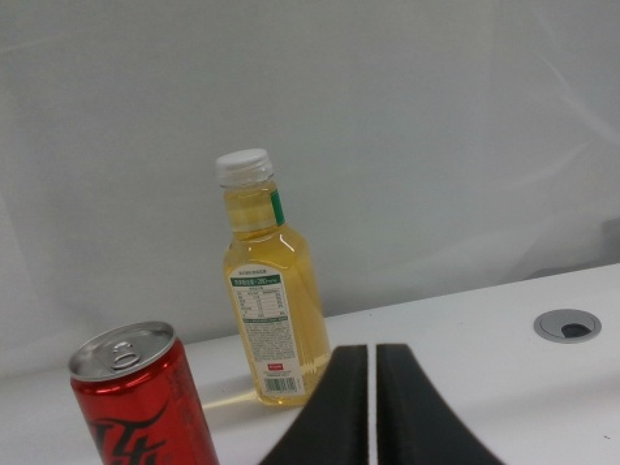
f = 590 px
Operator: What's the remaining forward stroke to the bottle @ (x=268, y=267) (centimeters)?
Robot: 29.5 centimeters
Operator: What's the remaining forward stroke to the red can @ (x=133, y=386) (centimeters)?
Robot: 15.9 centimeters
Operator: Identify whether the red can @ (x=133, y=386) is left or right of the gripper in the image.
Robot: Left
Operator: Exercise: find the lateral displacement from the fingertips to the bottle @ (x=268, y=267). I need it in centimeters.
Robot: Left: 6.8 centimeters
